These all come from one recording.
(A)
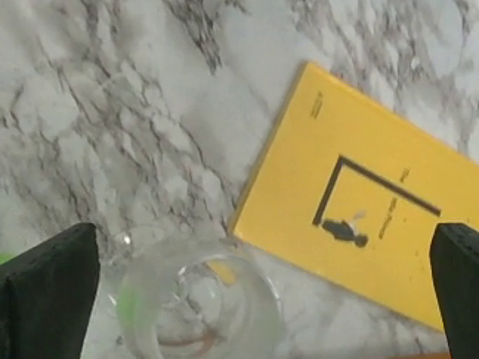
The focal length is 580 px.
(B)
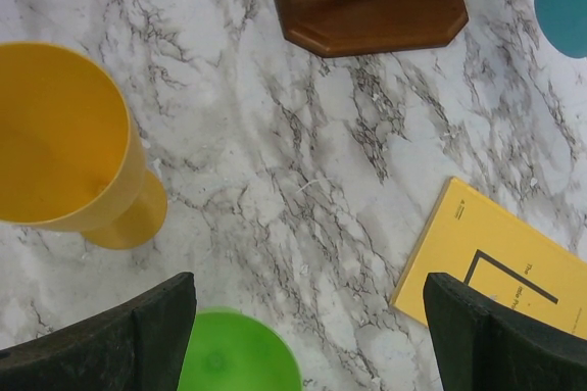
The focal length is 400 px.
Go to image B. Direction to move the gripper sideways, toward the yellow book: right.
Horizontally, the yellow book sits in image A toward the right.
